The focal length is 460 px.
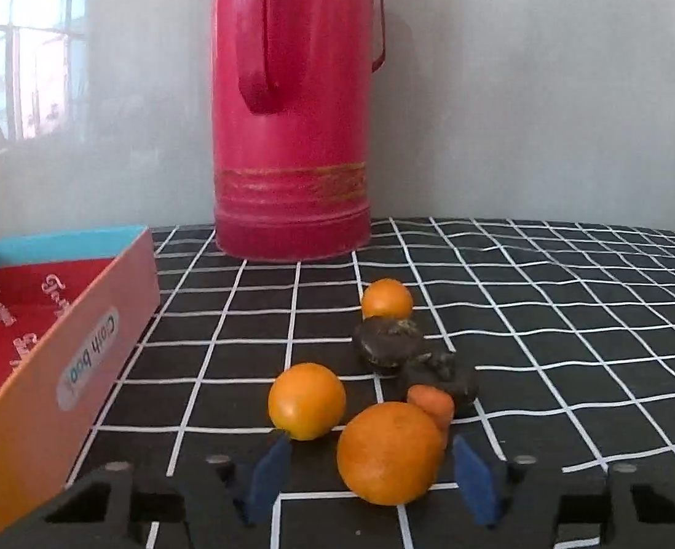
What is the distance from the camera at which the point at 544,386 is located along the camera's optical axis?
22.3cm

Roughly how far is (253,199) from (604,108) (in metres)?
0.46

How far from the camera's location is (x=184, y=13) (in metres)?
0.45

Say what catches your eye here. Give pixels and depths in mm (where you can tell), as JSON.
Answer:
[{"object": "tiny orange fruit", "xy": [433, 403]}, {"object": "box", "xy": [78, 357], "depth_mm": 186}, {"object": "tall red thermos", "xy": [293, 98], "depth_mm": 346}, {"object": "large orange", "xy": [391, 452], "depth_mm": 146}]

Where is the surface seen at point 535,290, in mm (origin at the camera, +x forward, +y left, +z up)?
(339, -156, -10)

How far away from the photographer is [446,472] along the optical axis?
6.71 inches

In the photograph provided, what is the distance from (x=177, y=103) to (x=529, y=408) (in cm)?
47.5

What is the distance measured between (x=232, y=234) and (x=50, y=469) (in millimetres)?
279

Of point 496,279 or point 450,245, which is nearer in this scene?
point 496,279

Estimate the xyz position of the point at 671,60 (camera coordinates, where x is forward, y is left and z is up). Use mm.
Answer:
(466, -453, 323)

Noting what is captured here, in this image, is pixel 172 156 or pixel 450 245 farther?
pixel 172 156

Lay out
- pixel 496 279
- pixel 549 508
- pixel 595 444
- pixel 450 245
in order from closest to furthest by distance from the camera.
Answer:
1. pixel 549 508
2. pixel 595 444
3. pixel 496 279
4. pixel 450 245

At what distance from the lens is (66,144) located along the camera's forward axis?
19.22 inches

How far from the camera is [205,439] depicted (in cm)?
19.2

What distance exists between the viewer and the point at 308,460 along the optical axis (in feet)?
0.59

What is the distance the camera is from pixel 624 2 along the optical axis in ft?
1.45

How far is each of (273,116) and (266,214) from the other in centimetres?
8.2

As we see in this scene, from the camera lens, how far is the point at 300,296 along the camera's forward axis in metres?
0.33
